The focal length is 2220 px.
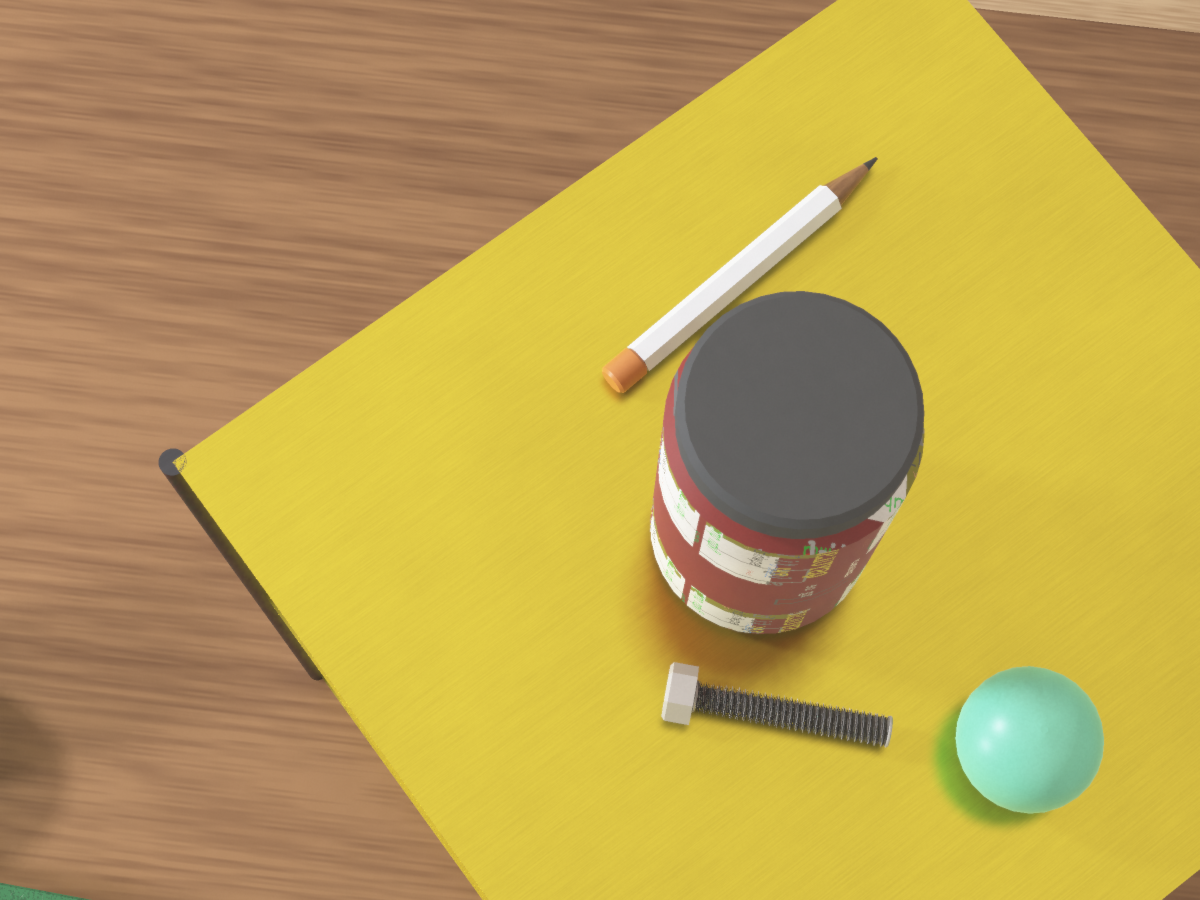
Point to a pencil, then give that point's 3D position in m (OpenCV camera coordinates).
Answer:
[731, 280], at (0.042, -0.054, 0.703)

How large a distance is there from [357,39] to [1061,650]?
619mm

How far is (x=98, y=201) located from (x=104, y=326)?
2.67 inches

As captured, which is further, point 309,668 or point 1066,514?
point 309,668

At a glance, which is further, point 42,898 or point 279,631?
point 42,898

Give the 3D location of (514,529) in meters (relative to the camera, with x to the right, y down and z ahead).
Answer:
(-0.027, 0.025, 0.691)

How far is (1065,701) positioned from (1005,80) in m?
0.215

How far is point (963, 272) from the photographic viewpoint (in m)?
0.714

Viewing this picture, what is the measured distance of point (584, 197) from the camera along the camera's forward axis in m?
0.720

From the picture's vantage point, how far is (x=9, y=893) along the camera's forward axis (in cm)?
102.4

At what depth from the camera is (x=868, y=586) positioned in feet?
2.255

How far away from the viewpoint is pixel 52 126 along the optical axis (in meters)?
1.153

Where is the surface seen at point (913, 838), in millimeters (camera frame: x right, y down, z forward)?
(94, 117, 667)

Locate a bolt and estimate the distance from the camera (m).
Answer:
[771, 710], 0.664 m

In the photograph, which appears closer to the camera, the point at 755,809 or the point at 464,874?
the point at 755,809

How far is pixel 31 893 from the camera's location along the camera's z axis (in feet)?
3.361

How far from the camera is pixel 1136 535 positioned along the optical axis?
0.692 meters

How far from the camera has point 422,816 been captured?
41.47 inches

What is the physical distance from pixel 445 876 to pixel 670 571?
0.434m
